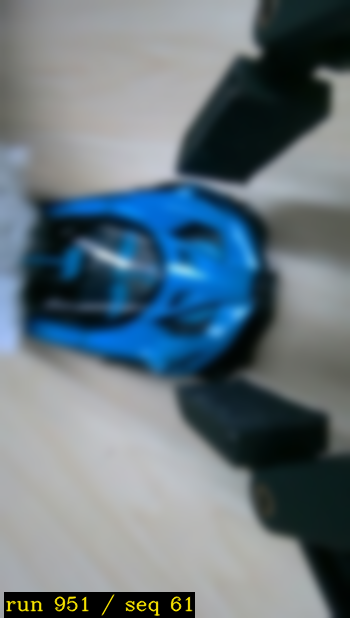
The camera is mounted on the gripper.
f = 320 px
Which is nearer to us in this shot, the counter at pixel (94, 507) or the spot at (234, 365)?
The spot at (234, 365).
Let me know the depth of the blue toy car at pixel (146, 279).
9.5 cm.
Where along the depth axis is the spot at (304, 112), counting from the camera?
6.5 cm.
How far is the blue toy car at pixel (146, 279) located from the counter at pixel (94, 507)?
11.4 cm.
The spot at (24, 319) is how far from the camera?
12.7 cm.
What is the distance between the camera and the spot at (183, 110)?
14.4 cm.
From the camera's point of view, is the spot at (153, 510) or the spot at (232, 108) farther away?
The spot at (153, 510).
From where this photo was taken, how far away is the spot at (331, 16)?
4.7 cm.
